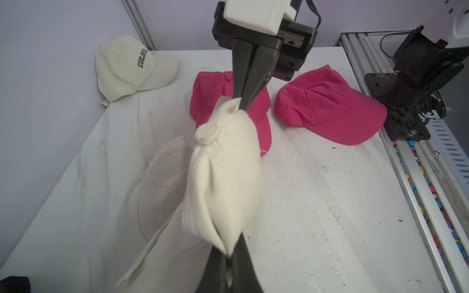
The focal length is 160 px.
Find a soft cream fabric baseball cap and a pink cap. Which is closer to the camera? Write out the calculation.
Soft cream fabric baseball cap: pixel (131, 70), depth ≈ 49.1 cm
Pink cap: pixel (318, 104), depth ≈ 37.4 cm
Comparison: 37.4 < 49.1
Closer to the camera: pink cap
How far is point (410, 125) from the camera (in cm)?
35.0
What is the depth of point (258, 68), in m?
0.17
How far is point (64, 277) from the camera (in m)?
0.28
